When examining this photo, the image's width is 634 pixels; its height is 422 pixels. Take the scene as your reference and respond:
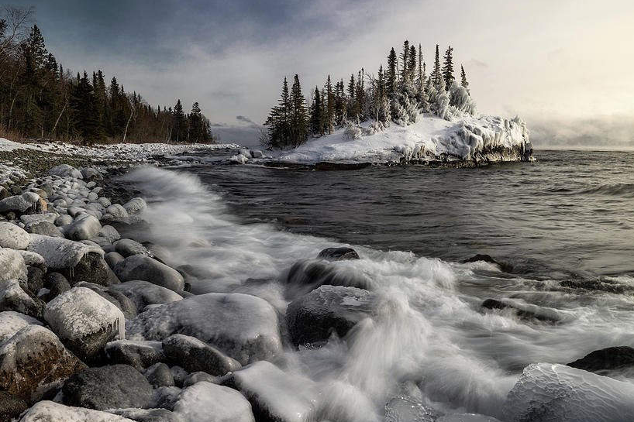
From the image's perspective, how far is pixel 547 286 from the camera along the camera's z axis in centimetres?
508

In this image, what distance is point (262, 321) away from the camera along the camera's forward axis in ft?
10.7

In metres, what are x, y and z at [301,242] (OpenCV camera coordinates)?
(-0.32, 0.67, 7.60)

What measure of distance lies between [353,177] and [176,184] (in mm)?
12041

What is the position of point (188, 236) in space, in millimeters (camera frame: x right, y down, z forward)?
(-2764, 548, 7767)

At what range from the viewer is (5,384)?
6.69ft

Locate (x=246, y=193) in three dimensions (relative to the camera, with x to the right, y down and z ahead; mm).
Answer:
(-3107, -758, 15727)

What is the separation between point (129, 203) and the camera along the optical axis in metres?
9.71

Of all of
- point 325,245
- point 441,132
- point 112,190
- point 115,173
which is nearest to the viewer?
point 325,245

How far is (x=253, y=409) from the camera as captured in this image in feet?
7.36

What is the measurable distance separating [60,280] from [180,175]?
17525mm

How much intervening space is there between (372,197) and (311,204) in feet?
10.3

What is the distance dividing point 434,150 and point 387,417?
137ft

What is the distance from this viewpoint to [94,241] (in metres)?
5.63

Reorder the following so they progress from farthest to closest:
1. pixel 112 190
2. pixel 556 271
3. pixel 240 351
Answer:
pixel 112 190 > pixel 556 271 > pixel 240 351

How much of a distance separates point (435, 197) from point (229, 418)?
555 inches

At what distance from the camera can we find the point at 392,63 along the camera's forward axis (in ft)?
197

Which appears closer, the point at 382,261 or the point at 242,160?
the point at 382,261

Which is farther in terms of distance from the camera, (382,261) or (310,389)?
(382,261)

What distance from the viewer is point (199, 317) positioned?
10.7ft

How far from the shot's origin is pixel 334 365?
3.07m

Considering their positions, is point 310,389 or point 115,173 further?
point 115,173

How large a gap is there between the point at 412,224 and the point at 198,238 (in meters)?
5.42
